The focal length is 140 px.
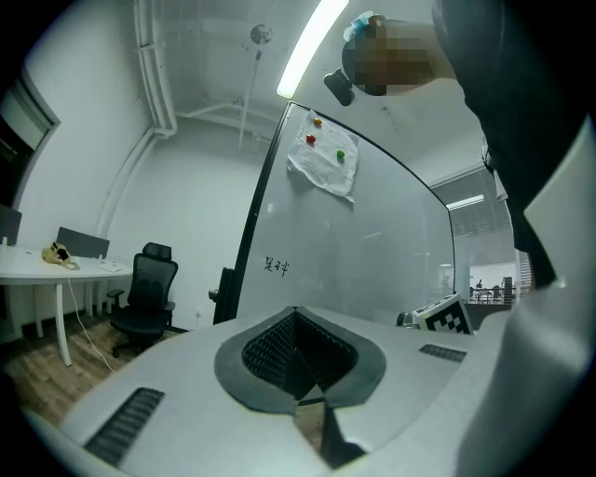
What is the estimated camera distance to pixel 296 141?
0.344 meters

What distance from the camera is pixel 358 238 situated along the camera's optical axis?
352 mm

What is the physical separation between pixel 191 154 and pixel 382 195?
101.88 inches

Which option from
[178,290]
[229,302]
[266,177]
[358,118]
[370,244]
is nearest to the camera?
[229,302]

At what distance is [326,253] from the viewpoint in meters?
0.313

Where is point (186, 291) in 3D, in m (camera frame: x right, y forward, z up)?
(-1.369, 1.419, -0.650)

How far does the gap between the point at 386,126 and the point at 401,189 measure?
2415 millimetres

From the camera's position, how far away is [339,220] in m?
0.341

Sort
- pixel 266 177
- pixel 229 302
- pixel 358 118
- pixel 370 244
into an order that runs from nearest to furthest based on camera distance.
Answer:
1. pixel 229 302
2. pixel 266 177
3. pixel 370 244
4. pixel 358 118

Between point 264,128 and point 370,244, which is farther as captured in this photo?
point 264,128

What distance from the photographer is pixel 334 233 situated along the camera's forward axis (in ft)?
1.082

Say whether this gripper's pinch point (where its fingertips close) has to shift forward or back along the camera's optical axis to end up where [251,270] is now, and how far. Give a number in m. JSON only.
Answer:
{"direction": "forward", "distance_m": 0.146}

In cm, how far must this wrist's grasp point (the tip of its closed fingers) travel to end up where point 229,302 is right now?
18.7

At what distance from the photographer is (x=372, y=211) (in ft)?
1.278

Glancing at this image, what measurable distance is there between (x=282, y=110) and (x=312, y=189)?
2535 millimetres

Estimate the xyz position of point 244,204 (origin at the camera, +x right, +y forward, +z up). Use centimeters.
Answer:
(-77.0, 194.7, 50.2)

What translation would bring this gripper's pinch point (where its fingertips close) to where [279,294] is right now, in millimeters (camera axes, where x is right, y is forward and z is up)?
(-42, 154, -57)

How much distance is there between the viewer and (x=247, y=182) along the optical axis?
6.647ft

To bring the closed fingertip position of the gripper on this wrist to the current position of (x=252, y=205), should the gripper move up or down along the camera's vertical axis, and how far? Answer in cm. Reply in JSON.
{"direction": "up", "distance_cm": 12.2}

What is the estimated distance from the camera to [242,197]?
6.407ft

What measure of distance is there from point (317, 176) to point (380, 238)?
25.7 cm

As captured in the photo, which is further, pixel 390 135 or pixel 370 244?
pixel 390 135

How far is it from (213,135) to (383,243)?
2881mm

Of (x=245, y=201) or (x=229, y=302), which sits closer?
(x=229, y=302)

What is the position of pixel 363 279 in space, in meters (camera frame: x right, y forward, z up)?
(0.172, 0.337, -0.105)

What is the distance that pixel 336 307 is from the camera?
298mm

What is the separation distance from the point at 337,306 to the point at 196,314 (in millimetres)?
1926
